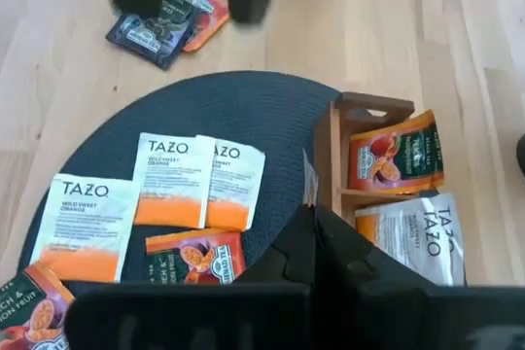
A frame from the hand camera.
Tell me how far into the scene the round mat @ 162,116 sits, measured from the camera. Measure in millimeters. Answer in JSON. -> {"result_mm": 290}
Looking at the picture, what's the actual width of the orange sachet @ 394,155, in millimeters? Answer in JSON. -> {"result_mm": 79}
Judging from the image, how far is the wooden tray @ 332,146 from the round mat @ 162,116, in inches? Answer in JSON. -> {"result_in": 6.2}
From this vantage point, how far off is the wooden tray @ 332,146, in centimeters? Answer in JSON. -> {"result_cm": 26.4}
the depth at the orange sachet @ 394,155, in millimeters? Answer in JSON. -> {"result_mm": 272}
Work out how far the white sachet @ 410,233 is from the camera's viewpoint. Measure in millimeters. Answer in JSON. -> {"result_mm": 242}
